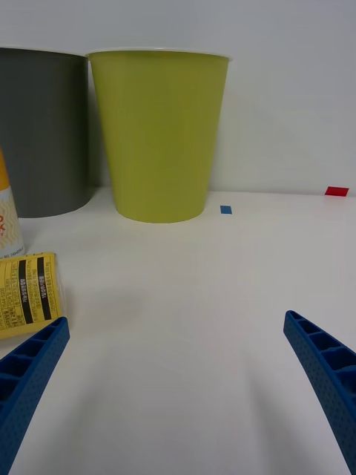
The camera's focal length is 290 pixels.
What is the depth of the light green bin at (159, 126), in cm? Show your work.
Real span ≈ 22.6 cm
Edge pixels: (158, 50), (158, 222)
Apparent span = 222 - 50 = 172 px
Depth = focal length × real span / apparent span = 290 × 22.6 / 172 = 38.1 cm
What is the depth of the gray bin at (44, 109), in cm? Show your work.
Real span ≈ 22.5 cm
Edge pixels: (42, 51), (45, 215)
Apparent span = √((45 - 42)² + (215 - 51)²) = 164 px
Depth = focal length × real span / apparent span = 290 × 22.5 / 164 = 39.8 cm
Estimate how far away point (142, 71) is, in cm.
34.3
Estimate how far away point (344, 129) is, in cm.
54.5
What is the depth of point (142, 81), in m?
0.349
